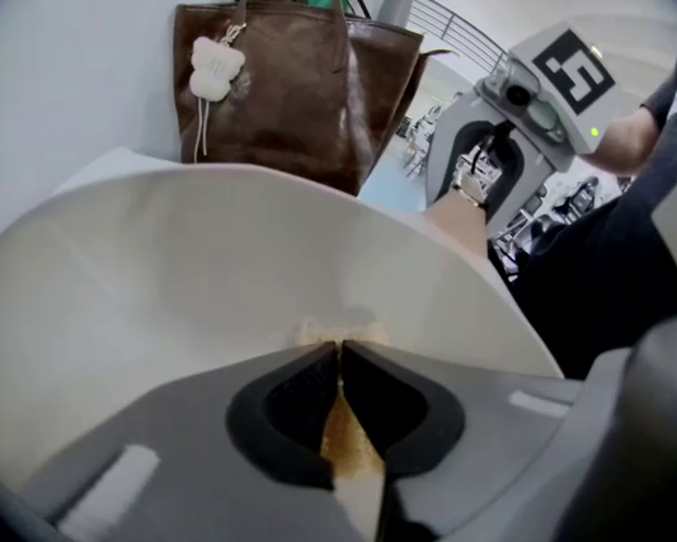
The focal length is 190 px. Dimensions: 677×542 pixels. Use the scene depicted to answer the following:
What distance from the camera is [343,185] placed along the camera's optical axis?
292mm

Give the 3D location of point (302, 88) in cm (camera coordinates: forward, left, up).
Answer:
(18.2, 4.5, 23.7)

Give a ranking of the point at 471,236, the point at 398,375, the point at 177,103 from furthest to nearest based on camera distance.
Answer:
the point at 177,103
the point at 471,236
the point at 398,375

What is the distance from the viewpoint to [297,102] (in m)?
0.194

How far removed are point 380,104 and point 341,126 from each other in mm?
67

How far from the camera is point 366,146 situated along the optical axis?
255 mm

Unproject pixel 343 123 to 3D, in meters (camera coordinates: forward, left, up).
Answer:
(0.222, -0.009, 0.205)

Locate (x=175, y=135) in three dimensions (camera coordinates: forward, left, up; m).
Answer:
(0.205, 0.265, 0.215)

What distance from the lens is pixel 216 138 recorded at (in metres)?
0.210

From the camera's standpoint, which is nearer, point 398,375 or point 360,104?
point 398,375

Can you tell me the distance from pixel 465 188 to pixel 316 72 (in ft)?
0.755

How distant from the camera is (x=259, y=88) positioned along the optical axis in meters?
0.174

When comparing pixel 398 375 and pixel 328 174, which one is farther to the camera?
pixel 328 174

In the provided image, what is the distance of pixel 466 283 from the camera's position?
0.119 meters

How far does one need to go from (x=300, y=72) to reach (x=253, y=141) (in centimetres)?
11.6

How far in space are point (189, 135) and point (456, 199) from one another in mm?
362

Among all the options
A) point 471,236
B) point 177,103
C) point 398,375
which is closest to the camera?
point 398,375

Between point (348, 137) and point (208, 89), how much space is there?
0.197 m

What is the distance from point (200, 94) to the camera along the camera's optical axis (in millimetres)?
139

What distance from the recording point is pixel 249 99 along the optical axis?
18.2cm

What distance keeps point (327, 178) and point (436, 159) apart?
7.16 inches

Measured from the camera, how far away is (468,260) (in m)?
0.120

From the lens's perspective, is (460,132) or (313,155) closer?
(460,132)
